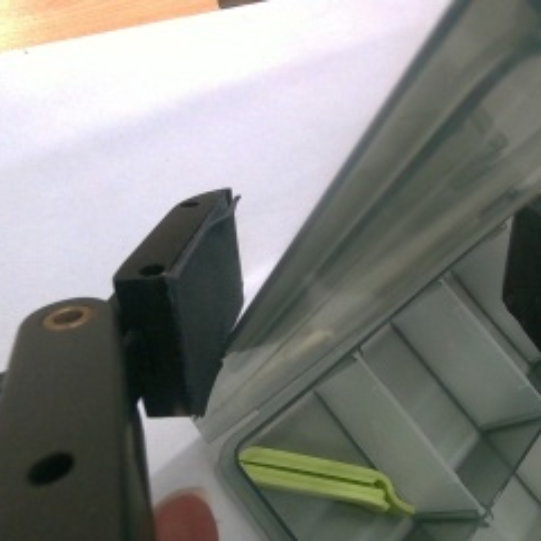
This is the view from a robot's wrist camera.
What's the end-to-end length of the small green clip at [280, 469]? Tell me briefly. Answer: Tip to tip, the small green clip at [280, 469] measures about 5.4 cm.
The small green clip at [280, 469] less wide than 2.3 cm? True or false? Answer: true
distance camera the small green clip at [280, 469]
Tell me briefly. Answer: Looking through the camera, the small green clip at [280, 469] is about 16.0 cm away.
